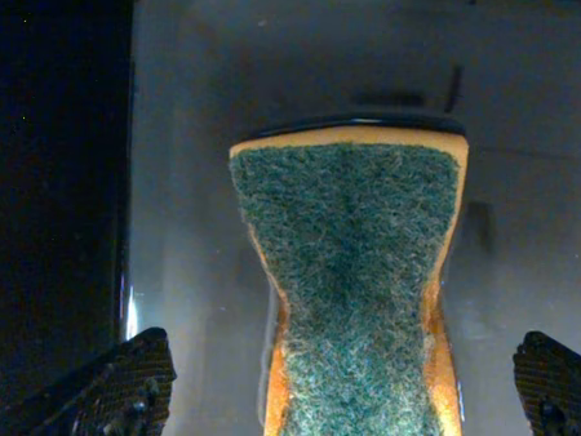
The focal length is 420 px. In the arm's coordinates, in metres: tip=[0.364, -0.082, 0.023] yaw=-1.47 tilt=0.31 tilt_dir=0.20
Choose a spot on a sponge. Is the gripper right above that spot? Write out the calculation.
Sponge: at (347, 188)
Going straight down, the gripper lands at: (341, 338)
Offset right in the picture ≈ 0.002 m
Offset up in the picture ≈ 0.036 m
Picture right, in the arm's axes = (cos(yaw), sin(yaw)) = (cos(-1.47), sin(-1.47)) = (0.101, -0.995)
Picture up, in the arm's axes = (-sin(yaw), cos(yaw)) = (0.995, 0.101)
Move = offset right × picture right + offset up × picture up = 0.002 × (0.101, -0.995) + 0.036 × (0.995, 0.101) = (0.036, 0.002) m
New position = tip + move = (0.364, -0.082) + (0.036, 0.002) = (0.400, -0.080) m
Distance to move = √(0.036² + 0.002²) = 0.036 m
Lined up (within 0.02 m)? 0.036 ≥ 0.02, so no
